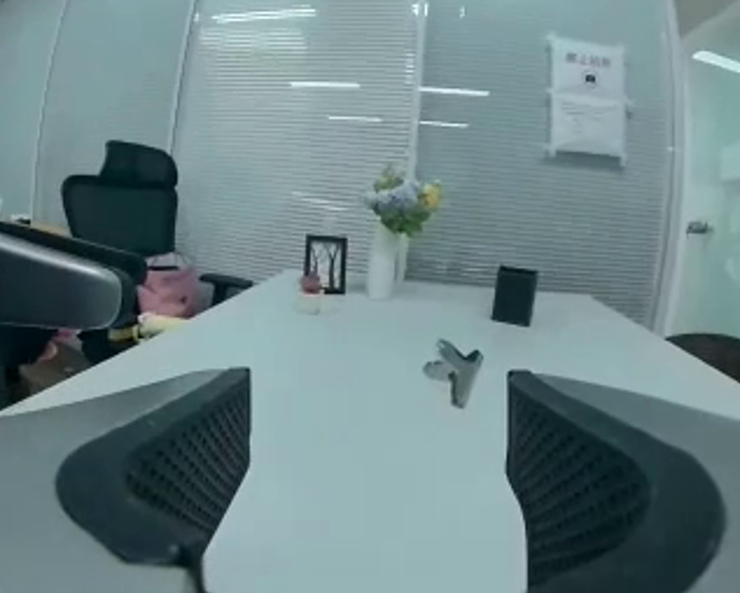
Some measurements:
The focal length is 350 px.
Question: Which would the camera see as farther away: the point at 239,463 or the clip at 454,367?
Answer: clip at 454,367

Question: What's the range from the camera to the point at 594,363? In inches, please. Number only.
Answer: 23.2

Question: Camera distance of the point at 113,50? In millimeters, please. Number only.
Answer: 1281

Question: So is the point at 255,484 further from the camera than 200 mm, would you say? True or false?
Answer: True.

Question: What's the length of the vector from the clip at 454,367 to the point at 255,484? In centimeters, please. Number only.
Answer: 33.5

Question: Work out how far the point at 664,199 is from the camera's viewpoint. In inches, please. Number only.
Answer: 45.0

